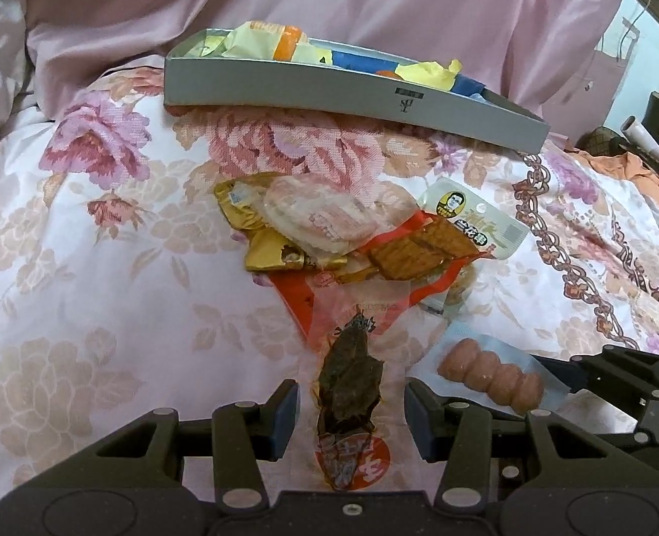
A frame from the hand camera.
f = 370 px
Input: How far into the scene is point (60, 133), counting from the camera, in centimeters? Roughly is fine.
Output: Approx. 24 centimeters.
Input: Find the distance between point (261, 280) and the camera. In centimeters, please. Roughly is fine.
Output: Approx. 23 centimeters.
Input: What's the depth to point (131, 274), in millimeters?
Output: Approx. 202 millimeters.
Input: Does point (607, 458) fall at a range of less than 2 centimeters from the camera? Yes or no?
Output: No.
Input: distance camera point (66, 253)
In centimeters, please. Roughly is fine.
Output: Approx. 20 centimeters.
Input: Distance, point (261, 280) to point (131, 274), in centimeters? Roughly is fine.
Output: Approx. 8 centimeters.
